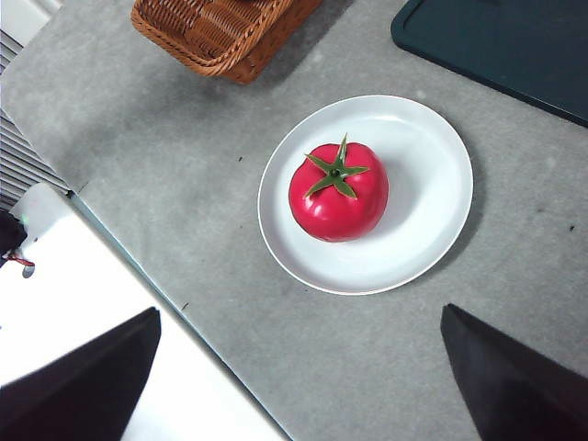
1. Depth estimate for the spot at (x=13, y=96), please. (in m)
About 0.634 m.
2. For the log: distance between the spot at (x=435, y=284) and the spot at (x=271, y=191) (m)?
About 0.169 m.
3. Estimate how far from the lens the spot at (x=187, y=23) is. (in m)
About 0.524 m.
